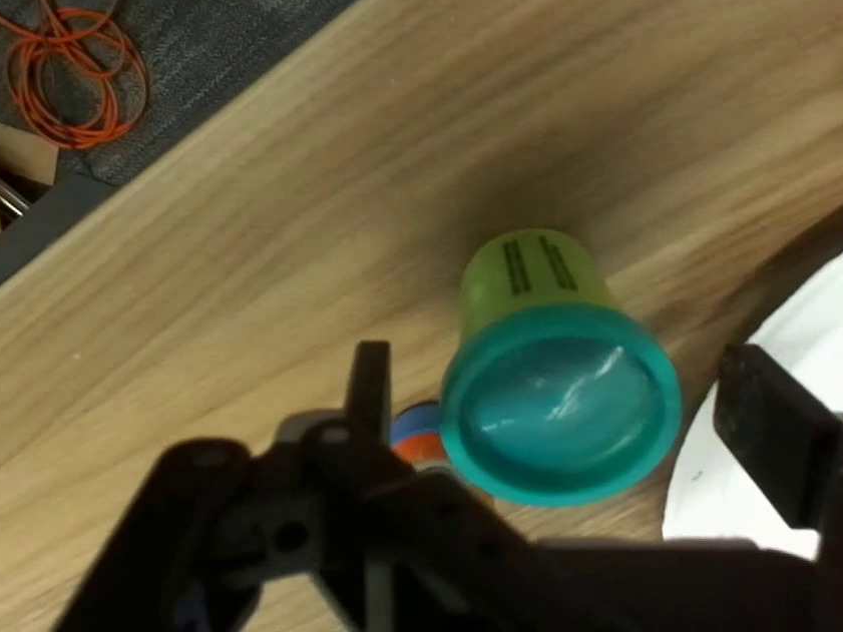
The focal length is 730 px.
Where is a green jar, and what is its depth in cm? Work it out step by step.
Pixel: (562, 386)
Edges: (455, 352), (680, 394)
Apparent size = √((680 − 455)² + (394 − 352)²) = 229 px
Real size ≈ 4.7 cm
Distance = focal length × real size / apparent size = 730 × 4.7 / 229 = 15.0 cm
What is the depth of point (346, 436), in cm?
11.8
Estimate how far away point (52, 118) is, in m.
1.32
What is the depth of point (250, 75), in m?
1.29
